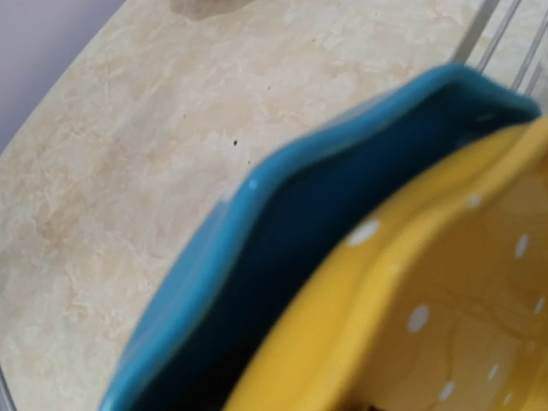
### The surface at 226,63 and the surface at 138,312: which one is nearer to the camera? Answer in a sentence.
Looking at the surface at 226,63 and the surface at 138,312, the camera sits closer to the surface at 138,312.

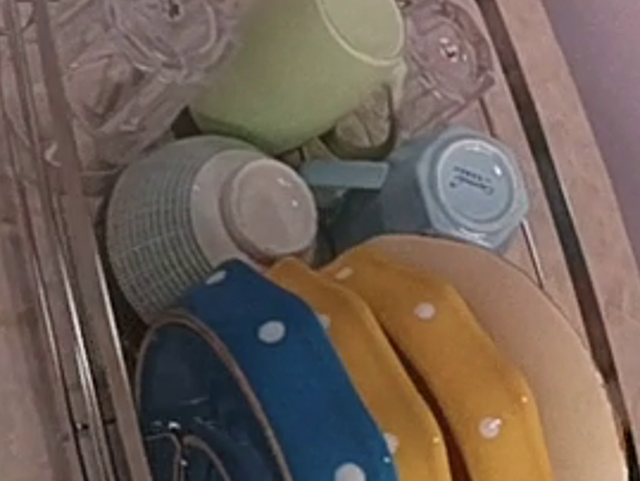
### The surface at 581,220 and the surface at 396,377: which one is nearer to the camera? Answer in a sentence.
Looking at the surface at 581,220 and the surface at 396,377, the camera sits closer to the surface at 396,377.

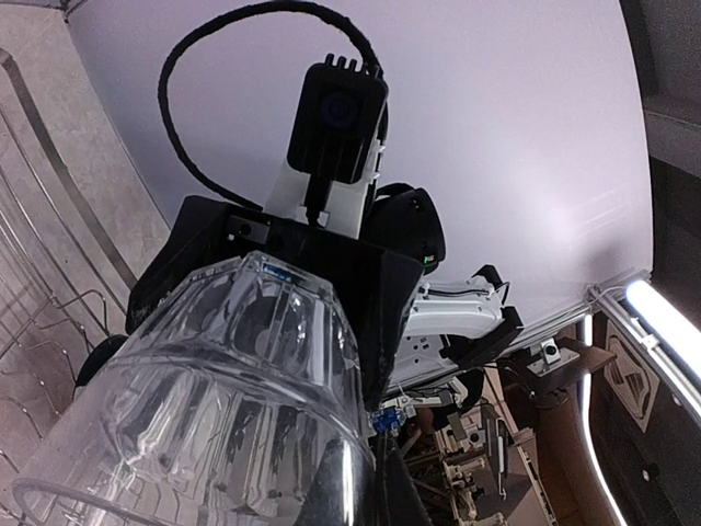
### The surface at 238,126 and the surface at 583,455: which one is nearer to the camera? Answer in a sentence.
Looking at the surface at 238,126 and the surface at 583,455, the camera sits closer to the surface at 238,126.

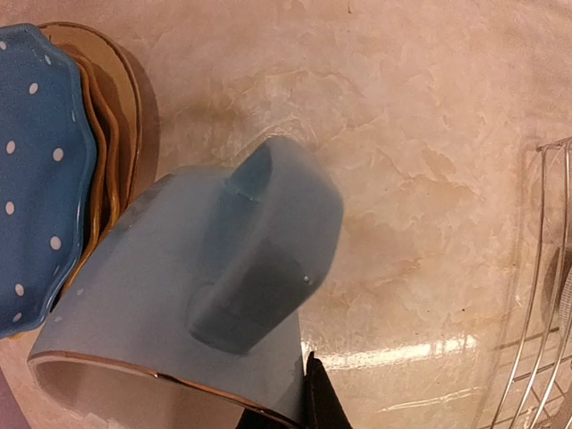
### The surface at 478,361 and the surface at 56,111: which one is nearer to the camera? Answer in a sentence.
Looking at the surface at 478,361 and the surface at 56,111, the camera sits closer to the surface at 56,111.

